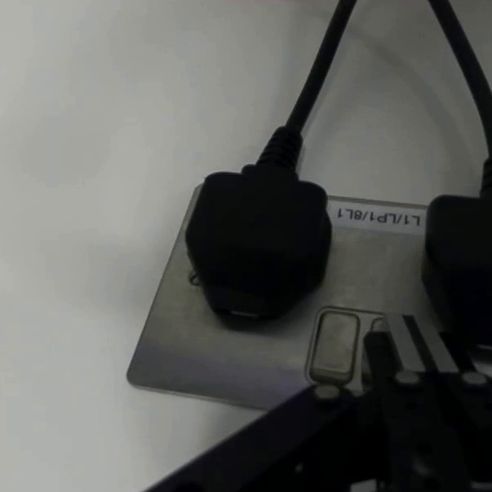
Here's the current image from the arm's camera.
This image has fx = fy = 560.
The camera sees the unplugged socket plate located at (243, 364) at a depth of 18.0 centimetres.
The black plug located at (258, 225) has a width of 4.9 centimetres.
